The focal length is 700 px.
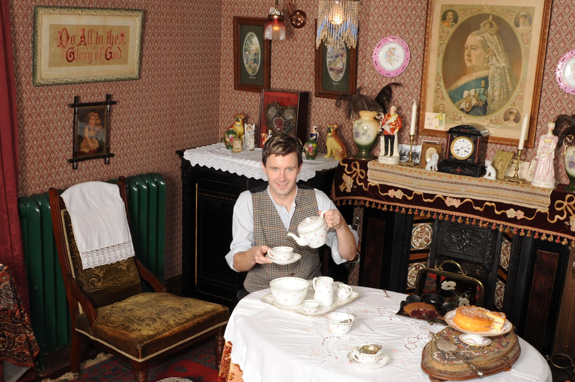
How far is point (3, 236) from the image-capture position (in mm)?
4464

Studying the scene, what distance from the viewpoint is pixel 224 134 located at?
636cm

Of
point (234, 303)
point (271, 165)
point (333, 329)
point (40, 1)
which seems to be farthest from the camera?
point (234, 303)

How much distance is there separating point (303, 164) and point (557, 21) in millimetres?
2037

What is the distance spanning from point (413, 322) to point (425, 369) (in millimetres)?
565

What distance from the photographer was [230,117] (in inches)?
257

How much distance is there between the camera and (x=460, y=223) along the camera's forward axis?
17.4ft

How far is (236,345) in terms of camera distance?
11.3 feet

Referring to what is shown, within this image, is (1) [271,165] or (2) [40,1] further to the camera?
(2) [40,1]

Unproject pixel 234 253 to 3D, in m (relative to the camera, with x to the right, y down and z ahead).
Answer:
(-0.31, 0.37, 4.03)

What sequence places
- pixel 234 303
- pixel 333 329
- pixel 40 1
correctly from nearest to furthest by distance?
pixel 333 329, pixel 40 1, pixel 234 303

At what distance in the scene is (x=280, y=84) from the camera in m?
6.22

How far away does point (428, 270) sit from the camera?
11.9 feet

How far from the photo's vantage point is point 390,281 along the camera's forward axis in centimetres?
562

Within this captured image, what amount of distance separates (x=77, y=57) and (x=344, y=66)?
6.92 feet

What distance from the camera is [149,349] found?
164 inches

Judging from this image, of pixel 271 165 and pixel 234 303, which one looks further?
pixel 234 303

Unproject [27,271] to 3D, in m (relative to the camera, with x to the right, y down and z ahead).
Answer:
(-1.76, 0.55, 4.67)

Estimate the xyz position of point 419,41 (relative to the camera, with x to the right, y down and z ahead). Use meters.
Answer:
(1.01, -1.14, 5.54)

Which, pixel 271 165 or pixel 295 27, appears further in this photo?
pixel 295 27

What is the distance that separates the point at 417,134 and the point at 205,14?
7.00 feet

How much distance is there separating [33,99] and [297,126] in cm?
221

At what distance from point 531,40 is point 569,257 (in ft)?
5.09
